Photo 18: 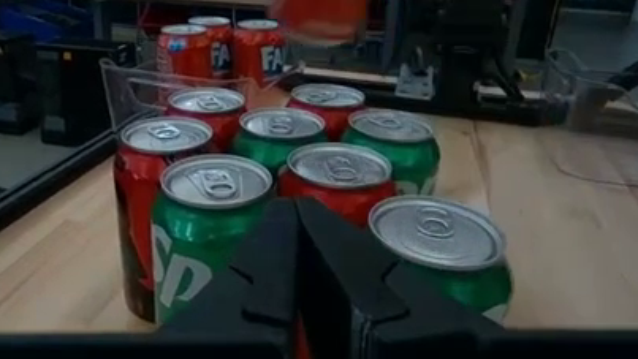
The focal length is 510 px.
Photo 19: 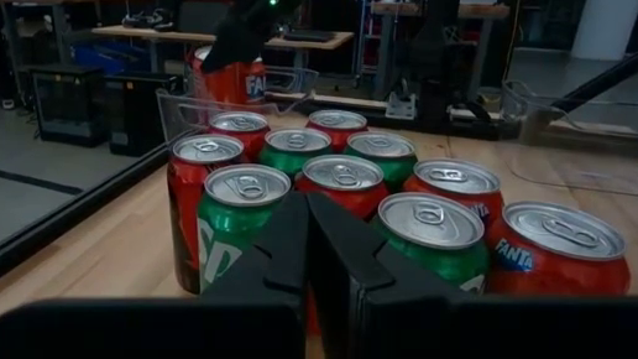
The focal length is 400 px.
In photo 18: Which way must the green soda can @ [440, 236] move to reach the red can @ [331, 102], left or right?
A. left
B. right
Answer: A
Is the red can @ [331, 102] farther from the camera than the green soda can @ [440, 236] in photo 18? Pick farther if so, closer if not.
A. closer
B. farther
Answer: B
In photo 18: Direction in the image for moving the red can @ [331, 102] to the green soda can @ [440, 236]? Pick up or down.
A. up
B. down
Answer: B
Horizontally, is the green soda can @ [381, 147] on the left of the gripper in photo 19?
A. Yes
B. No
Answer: B
